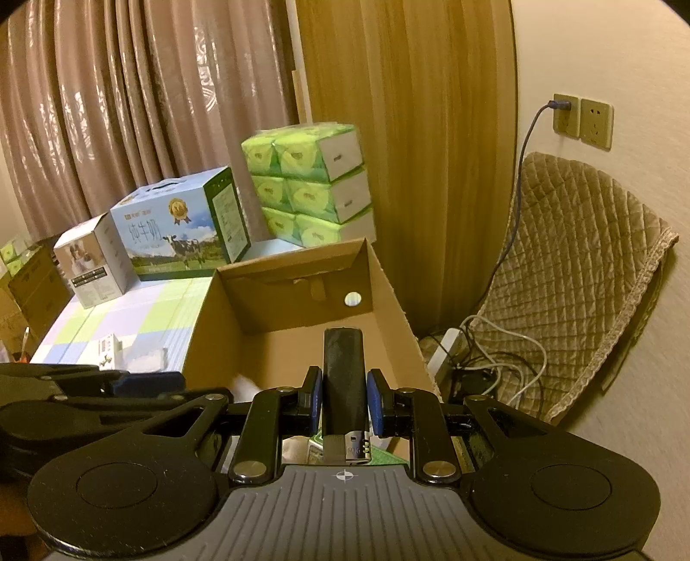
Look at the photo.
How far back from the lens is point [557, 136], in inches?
~20.4 in
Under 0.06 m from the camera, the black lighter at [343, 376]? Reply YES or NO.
NO
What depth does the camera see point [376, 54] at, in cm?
~52.4 cm
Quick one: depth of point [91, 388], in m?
~0.143 m
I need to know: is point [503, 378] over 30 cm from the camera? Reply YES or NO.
YES
